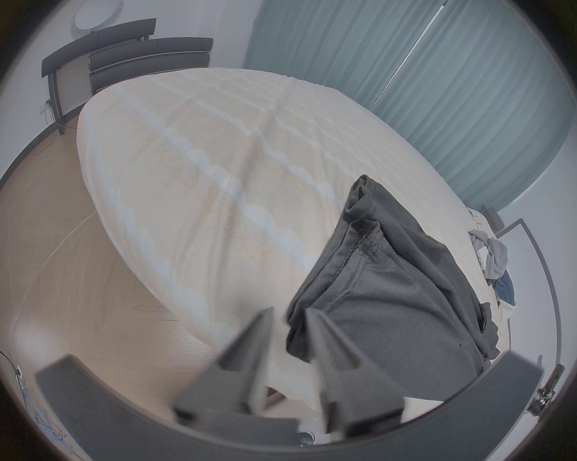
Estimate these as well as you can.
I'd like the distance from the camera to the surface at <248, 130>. Approximately 16.6 cm.
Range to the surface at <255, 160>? Approximately 14.3 cm.
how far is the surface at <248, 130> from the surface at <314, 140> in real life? Approximately 10.1 cm.
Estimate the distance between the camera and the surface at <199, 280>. Approximately 8.2 cm.
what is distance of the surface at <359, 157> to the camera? Approximately 25.1 cm.
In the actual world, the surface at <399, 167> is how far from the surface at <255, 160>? Approximately 38.8 cm.
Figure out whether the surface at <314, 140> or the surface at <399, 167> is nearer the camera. The surface at <314, 140>.
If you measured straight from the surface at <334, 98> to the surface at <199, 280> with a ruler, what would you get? Approximately 84.1 cm.
